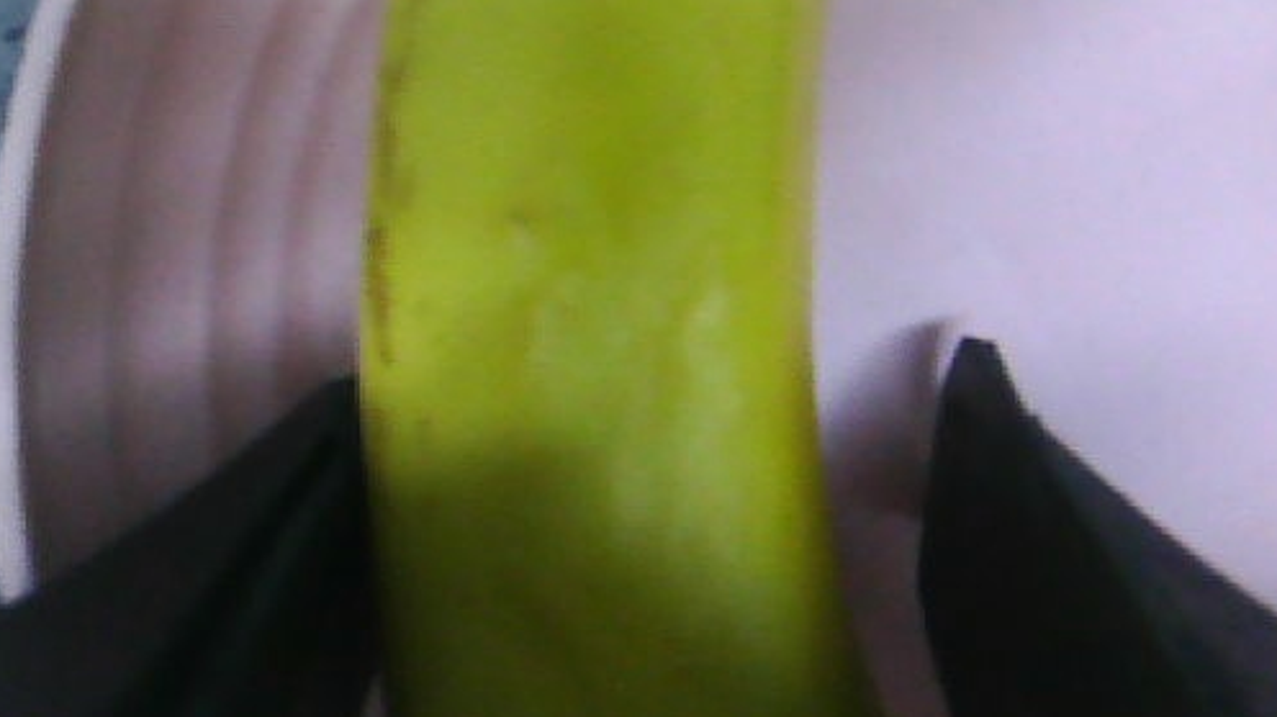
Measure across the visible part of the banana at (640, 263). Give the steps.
Physical span ≈ 3.5 cm
Opposite edges: (365, 282), (809, 252)
Span in pixels = sqrt((809 - 365)^2 + (282 - 252)^2) = 445 px
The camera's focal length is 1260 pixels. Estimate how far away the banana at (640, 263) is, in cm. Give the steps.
Depth = focal length * physical span / span in pixels = 1260 * 3.5 / 445 = 9.9 cm
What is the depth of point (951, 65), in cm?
14.2
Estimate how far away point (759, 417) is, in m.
0.098
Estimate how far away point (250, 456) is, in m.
0.098
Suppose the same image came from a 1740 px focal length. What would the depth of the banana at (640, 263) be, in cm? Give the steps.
Depth = focal length * physical span / span in pixels = 1740 * 3.5 / 445 = 13.7 cm
